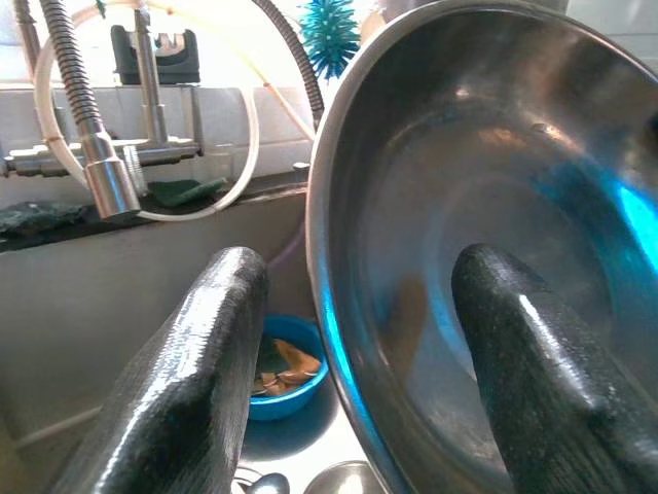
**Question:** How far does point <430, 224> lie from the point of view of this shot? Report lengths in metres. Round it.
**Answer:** 0.14

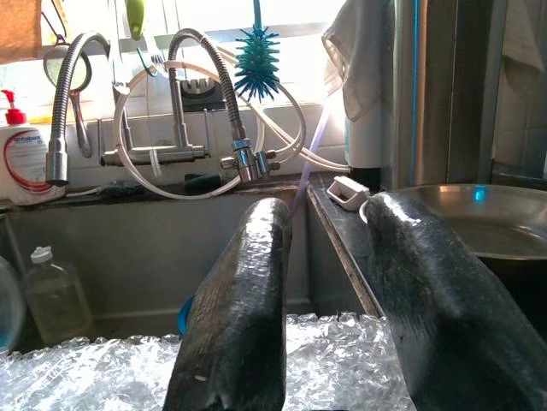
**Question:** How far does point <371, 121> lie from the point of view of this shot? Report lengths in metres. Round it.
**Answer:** 0.45

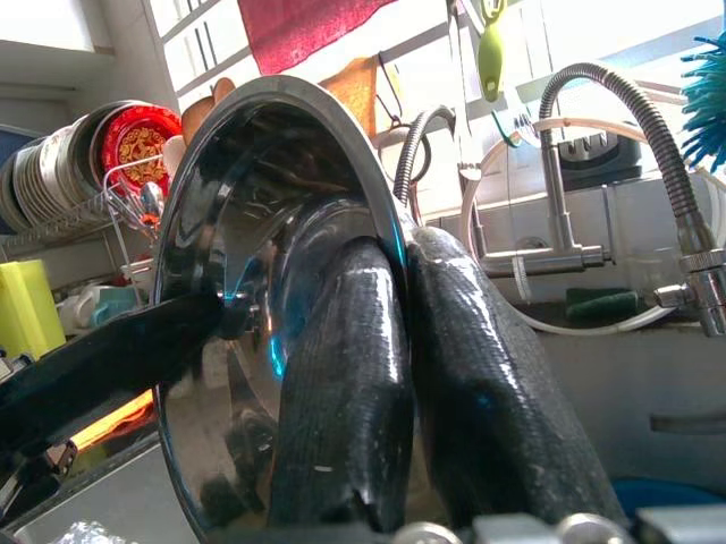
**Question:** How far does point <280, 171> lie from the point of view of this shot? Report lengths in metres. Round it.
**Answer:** 0.17

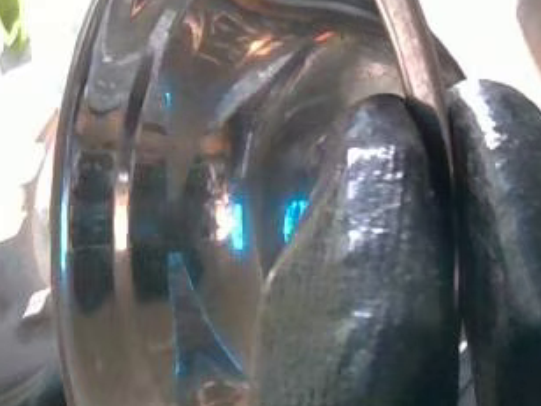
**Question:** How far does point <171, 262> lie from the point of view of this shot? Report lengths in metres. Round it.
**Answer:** 0.19

